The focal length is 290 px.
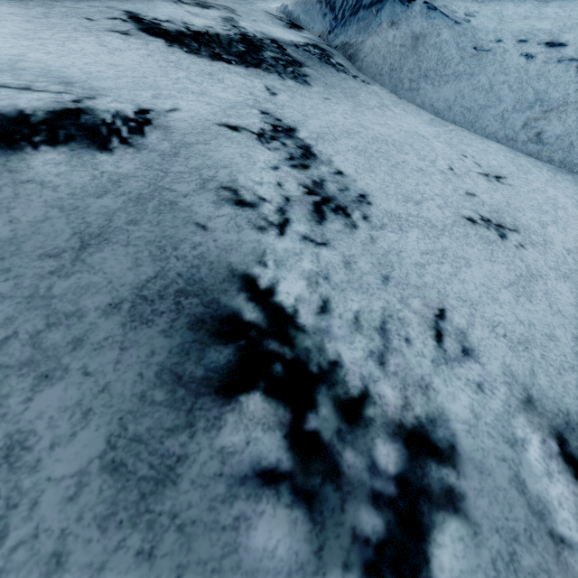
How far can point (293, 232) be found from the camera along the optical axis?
86 centimetres

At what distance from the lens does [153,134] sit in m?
1.00

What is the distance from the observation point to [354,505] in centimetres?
49

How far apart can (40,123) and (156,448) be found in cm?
101

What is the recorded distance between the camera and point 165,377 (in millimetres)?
554

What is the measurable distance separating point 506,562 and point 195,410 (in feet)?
1.95

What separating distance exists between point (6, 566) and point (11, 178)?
81 centimetres

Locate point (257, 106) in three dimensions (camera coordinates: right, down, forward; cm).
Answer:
(-16, -92, 146)

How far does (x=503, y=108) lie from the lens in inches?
98.9

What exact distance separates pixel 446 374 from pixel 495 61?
133 inches

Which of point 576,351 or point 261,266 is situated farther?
point 576,351

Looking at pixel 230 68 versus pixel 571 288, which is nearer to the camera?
pixel 571 288

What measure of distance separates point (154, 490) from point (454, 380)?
660 millimetres

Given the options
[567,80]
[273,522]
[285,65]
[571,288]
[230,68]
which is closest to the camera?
[273,522]

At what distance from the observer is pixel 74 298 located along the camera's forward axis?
0.60 metres

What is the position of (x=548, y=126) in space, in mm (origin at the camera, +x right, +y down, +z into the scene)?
(2136, -1333, 2377)

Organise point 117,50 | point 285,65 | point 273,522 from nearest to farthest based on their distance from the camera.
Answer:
point 273,522, point 117,50, point 285,65

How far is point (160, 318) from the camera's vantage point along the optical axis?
2.02 feet

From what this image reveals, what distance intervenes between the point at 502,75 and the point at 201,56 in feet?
8.69

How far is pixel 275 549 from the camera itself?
44cm

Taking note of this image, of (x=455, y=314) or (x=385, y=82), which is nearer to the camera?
(x=455, y=314)

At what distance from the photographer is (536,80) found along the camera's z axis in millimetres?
2508

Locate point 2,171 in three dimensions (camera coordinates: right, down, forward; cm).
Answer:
(-73, -30, 74)
